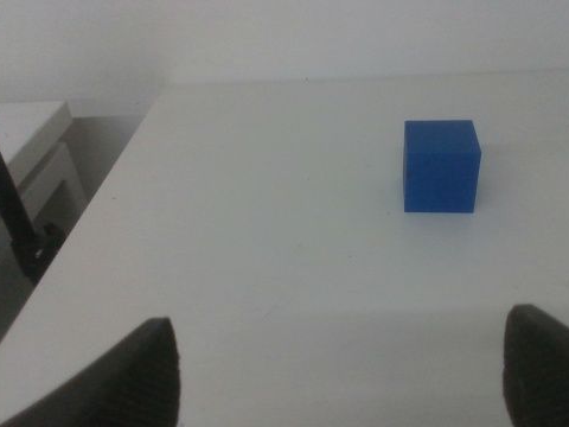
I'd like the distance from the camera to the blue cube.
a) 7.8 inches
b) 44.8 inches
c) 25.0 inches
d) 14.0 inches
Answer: d
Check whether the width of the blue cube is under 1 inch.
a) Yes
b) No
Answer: b
